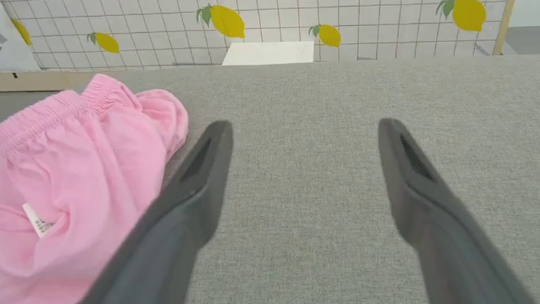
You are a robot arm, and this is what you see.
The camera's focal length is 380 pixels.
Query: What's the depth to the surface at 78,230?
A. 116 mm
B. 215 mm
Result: B
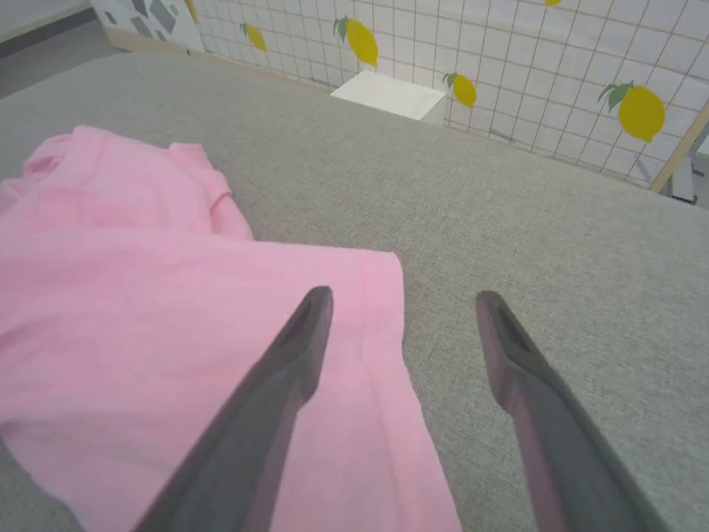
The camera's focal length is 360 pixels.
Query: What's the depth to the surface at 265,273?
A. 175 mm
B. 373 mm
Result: A
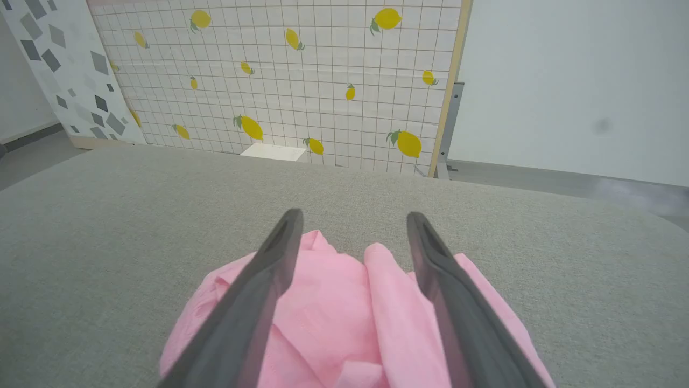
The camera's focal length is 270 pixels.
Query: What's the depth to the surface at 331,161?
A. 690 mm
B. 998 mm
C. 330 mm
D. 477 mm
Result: B
